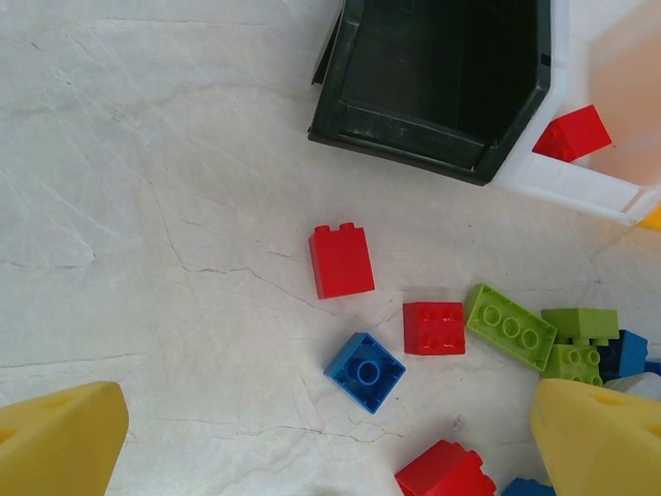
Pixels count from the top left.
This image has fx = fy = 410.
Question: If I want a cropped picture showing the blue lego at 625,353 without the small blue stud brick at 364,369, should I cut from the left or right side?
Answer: Left.

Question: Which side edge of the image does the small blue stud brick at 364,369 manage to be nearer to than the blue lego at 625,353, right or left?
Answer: Left.

